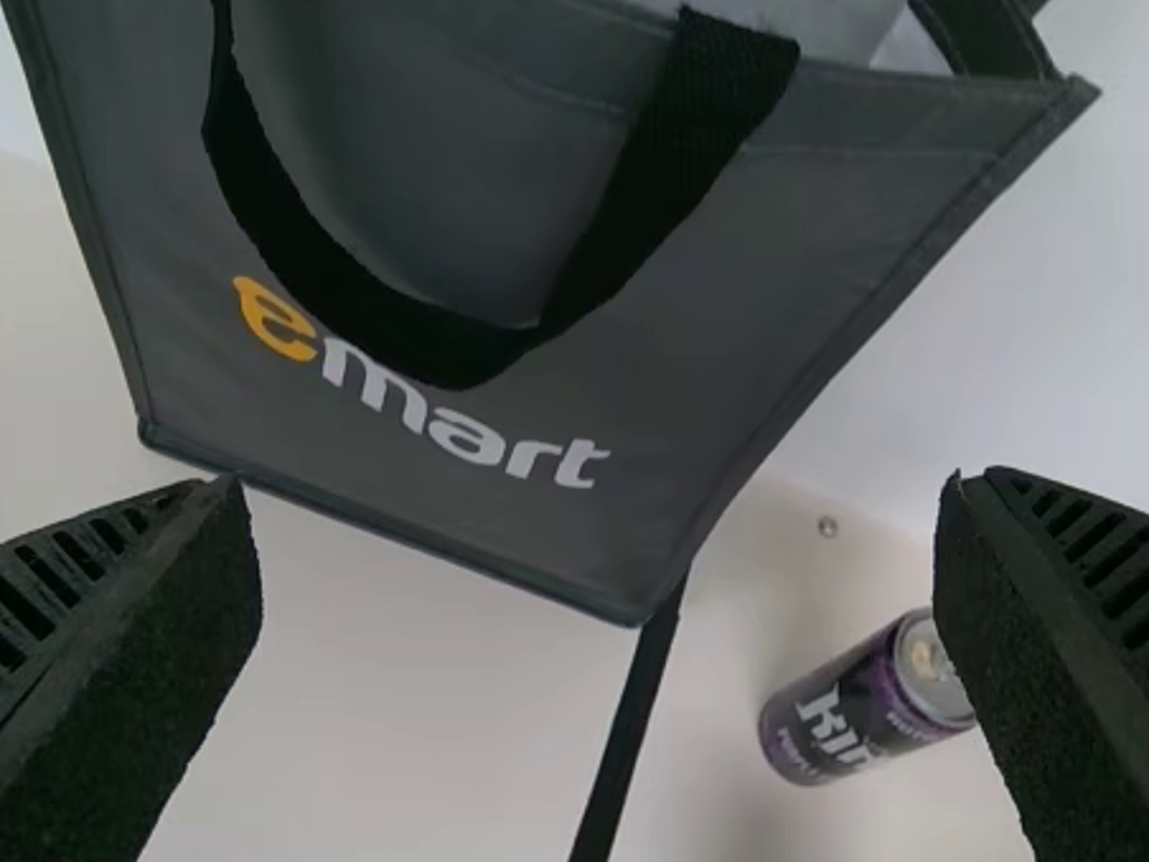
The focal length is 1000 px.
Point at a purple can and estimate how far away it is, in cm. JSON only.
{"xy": [888, 697], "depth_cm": 44.0}
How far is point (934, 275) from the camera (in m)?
0.476
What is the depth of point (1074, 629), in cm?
8.4
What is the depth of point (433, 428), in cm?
38.4
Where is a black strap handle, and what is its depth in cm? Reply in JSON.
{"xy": [725, 75], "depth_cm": 20.6}
